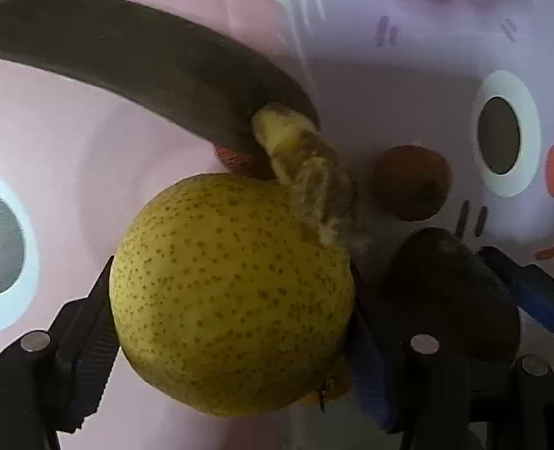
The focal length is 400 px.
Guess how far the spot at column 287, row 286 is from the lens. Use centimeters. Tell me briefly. 8.1 cm, roughly.
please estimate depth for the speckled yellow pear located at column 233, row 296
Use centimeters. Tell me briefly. Close to 7.9 cm.
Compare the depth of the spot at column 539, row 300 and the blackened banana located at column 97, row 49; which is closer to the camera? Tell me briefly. Looks like the blackened banana located at column 97, row 49.
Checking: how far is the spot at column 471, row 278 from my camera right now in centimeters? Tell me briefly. Maybe 13.5 cm.
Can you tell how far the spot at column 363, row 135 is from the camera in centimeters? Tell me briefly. That's 15.9 cm.
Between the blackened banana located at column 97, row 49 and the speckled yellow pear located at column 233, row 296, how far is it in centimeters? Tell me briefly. About 7.6 cm apart.
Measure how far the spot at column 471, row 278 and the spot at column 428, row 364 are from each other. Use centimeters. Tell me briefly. Approximately 7.3 cm.
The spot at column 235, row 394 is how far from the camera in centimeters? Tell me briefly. It's about 8.5 cm away.
